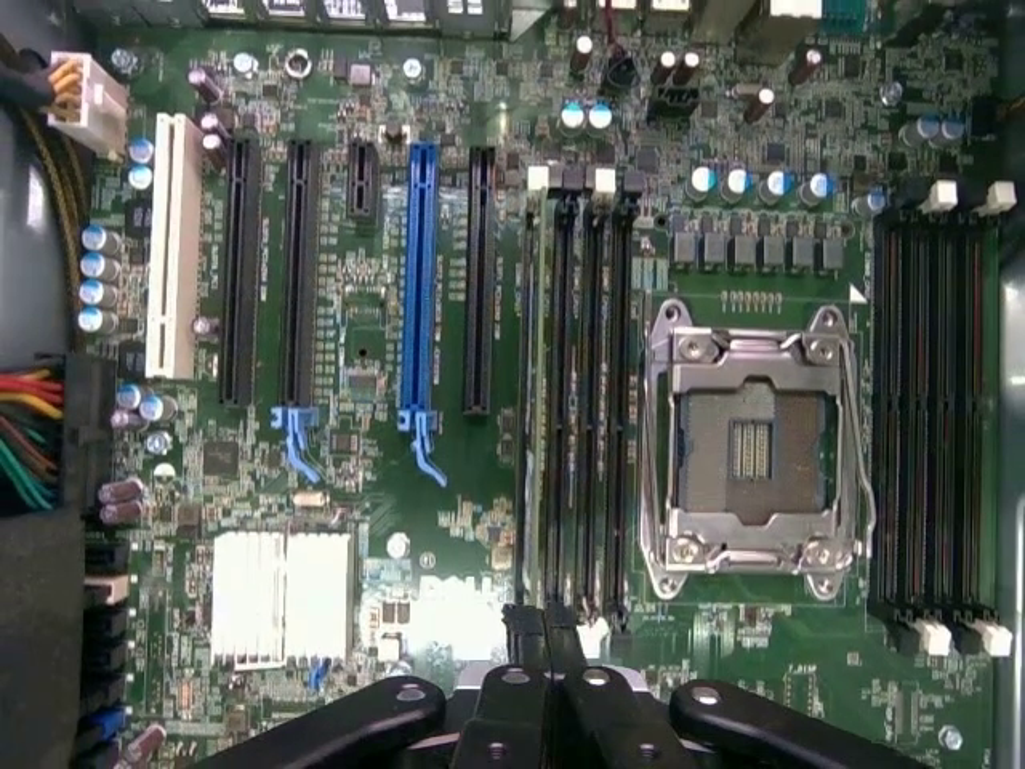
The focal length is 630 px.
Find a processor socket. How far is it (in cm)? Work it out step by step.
Location: (755, 441)
Edges: (756, 572), (758, 330)
Apparent size = √((758 − 756)² + (572 − 330)²) = 242 px
Physical size ≈ 8.4 cm
Depth = focal length × physical size / apparent size = 630 × 8.4 / 242 = 21.9 cm
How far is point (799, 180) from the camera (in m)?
0.23
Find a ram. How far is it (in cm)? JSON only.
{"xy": [529, 415], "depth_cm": 22.0}
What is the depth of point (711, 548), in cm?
21.7
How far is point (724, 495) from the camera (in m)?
0.22
